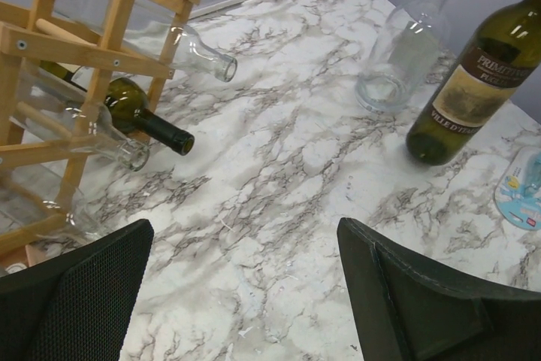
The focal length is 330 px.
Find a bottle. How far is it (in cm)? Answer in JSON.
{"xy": [510, 44], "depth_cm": 33.0}
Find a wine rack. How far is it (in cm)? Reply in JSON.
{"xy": [34, 37], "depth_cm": 26.2}
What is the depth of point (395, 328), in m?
0.089
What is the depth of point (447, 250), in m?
0.445
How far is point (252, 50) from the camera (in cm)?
60.7
